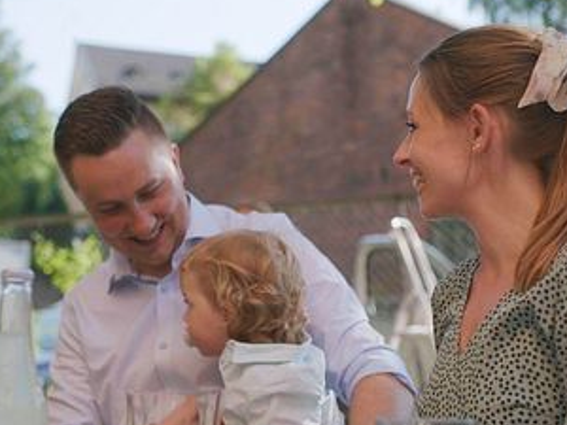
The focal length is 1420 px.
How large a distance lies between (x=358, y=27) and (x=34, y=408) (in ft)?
88.5

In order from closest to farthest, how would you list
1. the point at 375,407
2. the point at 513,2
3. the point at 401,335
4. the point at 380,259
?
1. the point at 375,407
2. the point at 401,335
3. the point at 380,259
4. the point at 513,2

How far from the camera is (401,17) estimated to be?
1095 inches

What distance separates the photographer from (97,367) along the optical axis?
11.9 ft

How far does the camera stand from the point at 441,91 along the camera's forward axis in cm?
265

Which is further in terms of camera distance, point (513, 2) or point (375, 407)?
point (513, 2)

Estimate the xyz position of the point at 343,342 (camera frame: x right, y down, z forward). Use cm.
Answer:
(14, 31, 343)

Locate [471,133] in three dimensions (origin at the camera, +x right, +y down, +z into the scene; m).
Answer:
(0.35, -0.15, 2.65)

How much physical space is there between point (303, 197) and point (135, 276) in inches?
1014

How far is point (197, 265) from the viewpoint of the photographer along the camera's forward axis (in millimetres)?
3352

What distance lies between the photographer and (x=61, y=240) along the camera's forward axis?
35.0 feet

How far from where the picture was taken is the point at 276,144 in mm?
29297

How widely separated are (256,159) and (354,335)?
2626cm

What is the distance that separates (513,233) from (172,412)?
1.10 metres

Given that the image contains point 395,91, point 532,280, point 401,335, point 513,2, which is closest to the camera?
point 532,280

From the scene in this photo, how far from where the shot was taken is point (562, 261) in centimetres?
240

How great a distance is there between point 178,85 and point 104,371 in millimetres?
41277

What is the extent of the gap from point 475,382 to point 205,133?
2795 cm

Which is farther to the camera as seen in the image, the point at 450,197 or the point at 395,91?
the point at 395,91

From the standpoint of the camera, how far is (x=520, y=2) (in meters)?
39.8

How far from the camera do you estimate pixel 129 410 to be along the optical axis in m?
1.72

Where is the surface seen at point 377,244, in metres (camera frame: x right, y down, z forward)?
(0.60, 0.21, 9.14)

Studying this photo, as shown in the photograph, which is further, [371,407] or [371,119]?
[371,119]
